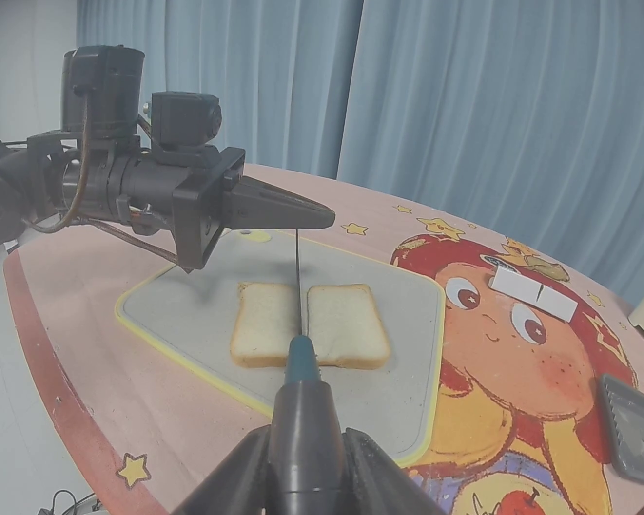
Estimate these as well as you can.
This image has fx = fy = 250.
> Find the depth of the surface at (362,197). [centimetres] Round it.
50
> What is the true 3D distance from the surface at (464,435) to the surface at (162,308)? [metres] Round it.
0.24
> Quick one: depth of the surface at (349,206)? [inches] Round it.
17
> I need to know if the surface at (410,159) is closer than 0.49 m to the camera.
No.
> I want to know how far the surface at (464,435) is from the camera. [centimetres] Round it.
12
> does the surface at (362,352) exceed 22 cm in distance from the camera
No.
